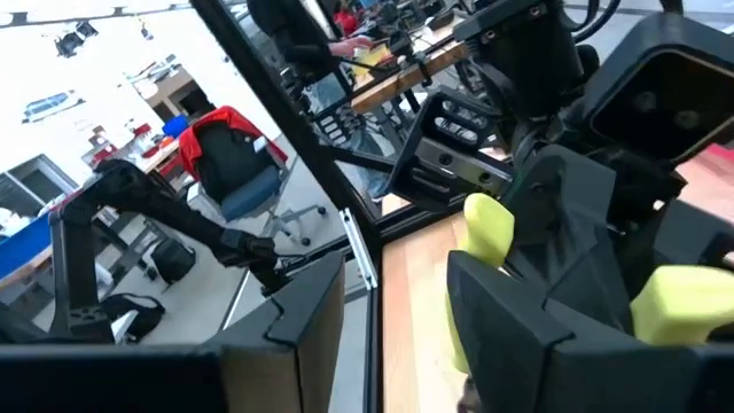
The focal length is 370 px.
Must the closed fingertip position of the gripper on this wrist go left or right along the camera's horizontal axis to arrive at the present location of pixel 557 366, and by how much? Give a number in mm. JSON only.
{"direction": "right", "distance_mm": 19}

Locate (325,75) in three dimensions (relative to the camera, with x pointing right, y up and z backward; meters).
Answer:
(-0.212, 0.687, -1.993)

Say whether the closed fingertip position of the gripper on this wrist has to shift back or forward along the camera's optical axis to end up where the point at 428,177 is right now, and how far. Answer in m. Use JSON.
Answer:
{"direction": "forward", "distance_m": 0.072}

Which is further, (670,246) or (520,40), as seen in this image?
(520,40)

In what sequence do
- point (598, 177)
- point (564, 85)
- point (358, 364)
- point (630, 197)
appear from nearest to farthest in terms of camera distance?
point (598, 177)
point (630, 197)
point (564, 85)
point (358, 364)

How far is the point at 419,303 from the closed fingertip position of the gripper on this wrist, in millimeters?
468

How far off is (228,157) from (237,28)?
236.3cm

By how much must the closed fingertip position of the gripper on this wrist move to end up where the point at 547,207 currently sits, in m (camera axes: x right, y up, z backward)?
(0.063, 0.017, -0.041)

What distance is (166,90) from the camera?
4700 mm

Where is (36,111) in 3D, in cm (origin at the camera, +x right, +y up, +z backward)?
(-359.7, 100.5, -405.3)

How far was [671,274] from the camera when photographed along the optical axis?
0.325 feet

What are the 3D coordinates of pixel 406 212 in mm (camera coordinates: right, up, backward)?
(82, -18, -736)

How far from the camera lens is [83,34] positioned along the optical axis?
423.7 cm

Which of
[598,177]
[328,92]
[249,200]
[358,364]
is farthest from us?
[249,200]

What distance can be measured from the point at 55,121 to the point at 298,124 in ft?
16.216

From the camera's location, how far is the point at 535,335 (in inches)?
2.43

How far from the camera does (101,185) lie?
0.569 meters

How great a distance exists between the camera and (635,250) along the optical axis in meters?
0.133

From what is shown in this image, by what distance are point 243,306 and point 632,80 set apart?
2.753 meters

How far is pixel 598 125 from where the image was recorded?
15.6 centimetres

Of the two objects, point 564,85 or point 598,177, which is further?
point 564,85

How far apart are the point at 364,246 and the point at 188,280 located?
3.453m

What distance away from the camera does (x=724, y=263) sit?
12.4cm

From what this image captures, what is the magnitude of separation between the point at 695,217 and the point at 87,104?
544.7cm

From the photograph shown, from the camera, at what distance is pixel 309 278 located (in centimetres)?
8.5

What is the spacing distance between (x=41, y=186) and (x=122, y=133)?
987 millimetres
